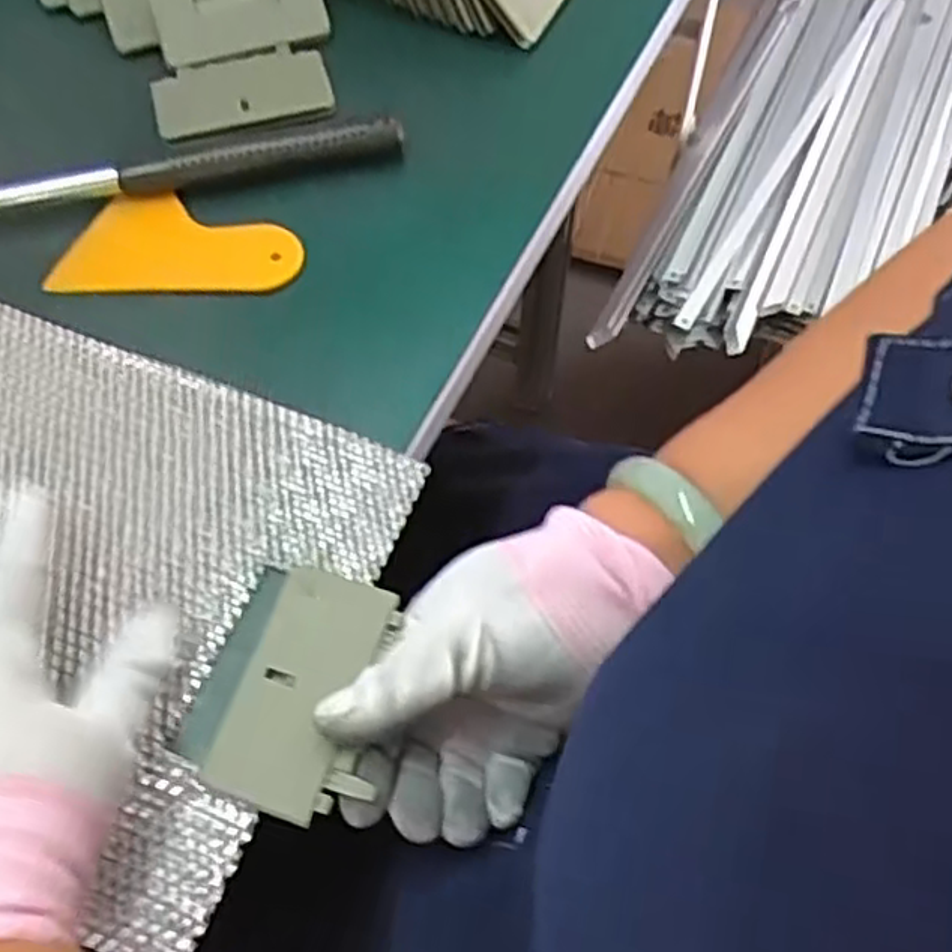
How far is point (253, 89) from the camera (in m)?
0.467
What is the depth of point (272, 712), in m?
0.329
